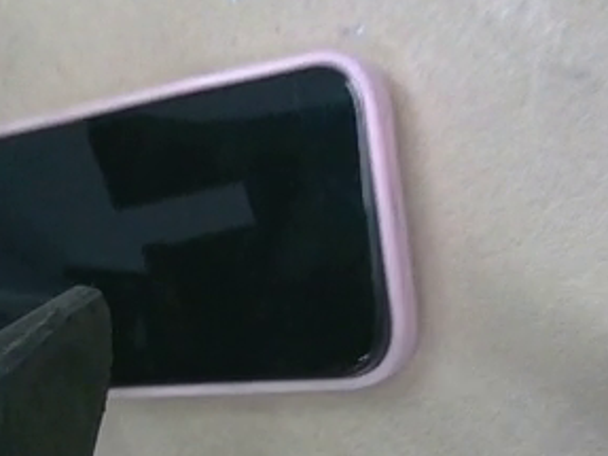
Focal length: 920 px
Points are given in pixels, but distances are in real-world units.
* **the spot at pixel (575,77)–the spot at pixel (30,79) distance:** 16.0 cm
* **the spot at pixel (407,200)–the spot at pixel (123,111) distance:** 7.8 cm
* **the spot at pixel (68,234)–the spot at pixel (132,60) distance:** 5.0 cm
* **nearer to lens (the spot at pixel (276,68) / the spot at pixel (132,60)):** The spot at pixel (276,68)
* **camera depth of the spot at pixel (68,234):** 24.7 cm
